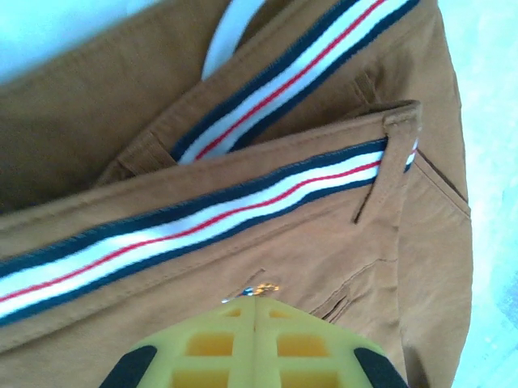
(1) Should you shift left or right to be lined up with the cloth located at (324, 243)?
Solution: right
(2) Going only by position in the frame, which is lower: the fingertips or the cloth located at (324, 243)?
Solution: the fingertips
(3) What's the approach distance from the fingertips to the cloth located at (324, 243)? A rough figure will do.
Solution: 0.07 meters
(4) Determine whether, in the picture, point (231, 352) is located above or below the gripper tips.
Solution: below
